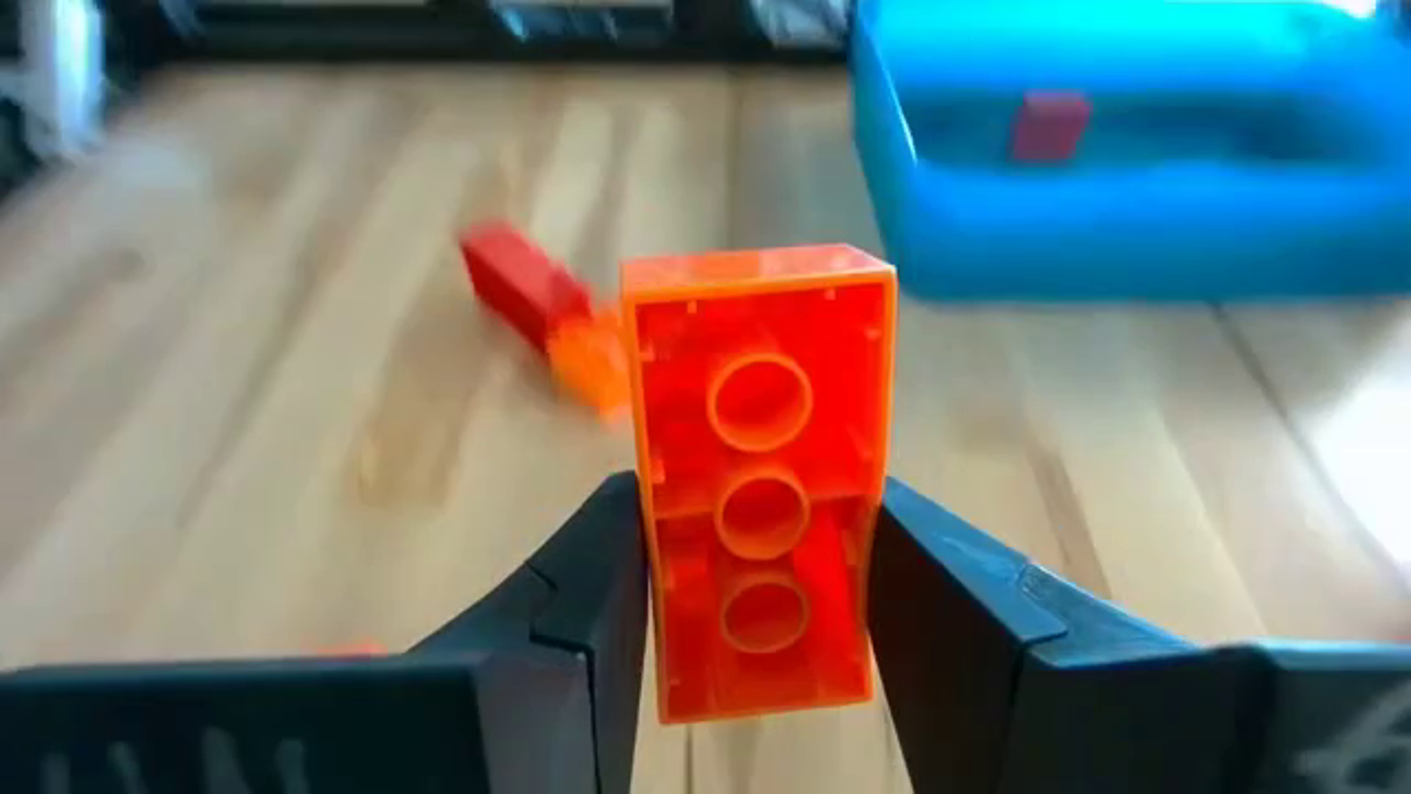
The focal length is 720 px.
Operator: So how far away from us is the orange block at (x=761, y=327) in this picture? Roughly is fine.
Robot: The depth is 3 inches.
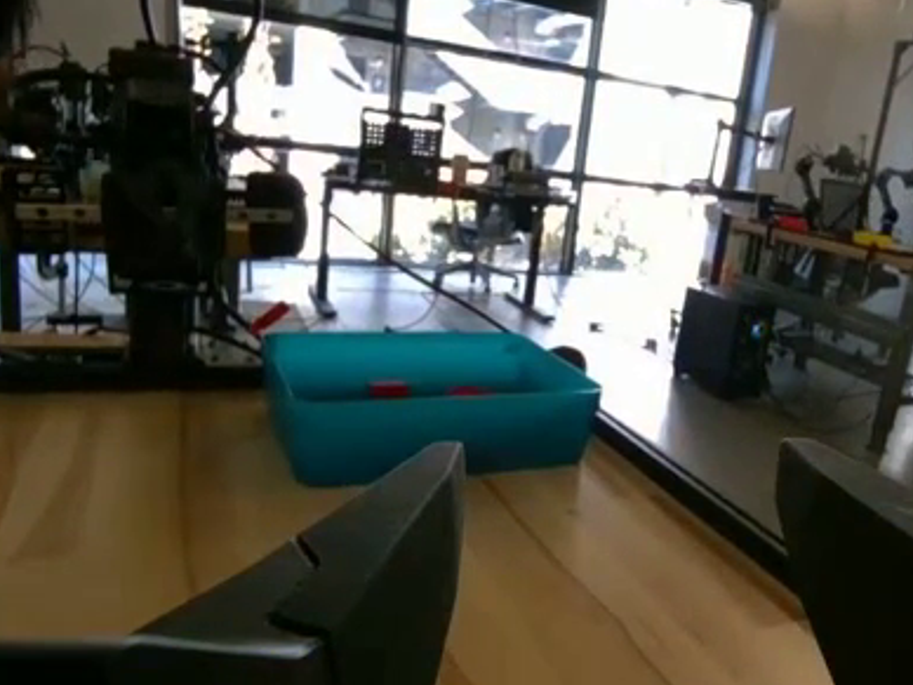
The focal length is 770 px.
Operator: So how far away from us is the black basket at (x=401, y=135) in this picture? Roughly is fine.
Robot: The depth is 154 inches.
